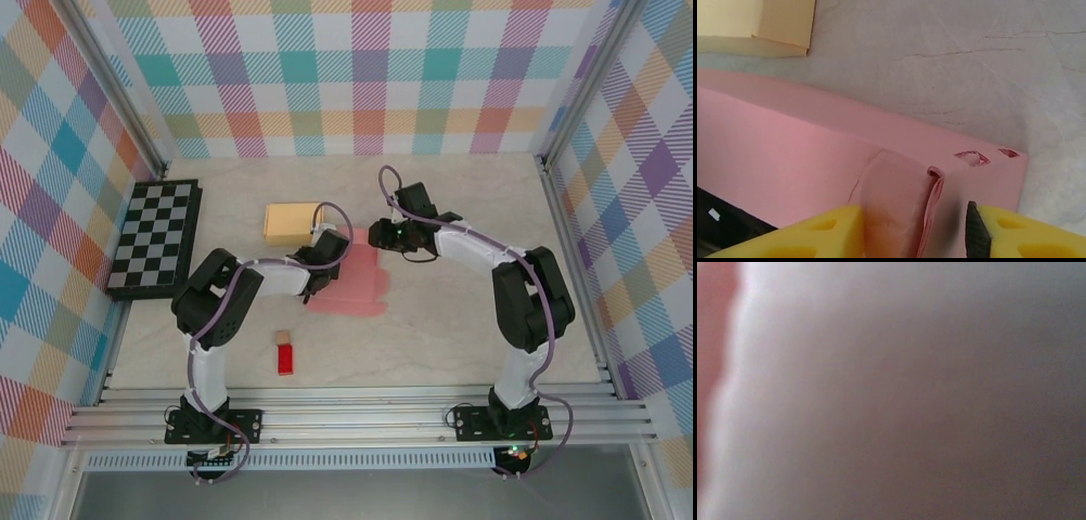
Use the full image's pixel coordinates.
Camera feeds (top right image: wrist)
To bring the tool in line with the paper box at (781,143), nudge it left.
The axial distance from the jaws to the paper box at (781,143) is 2.4 cm.
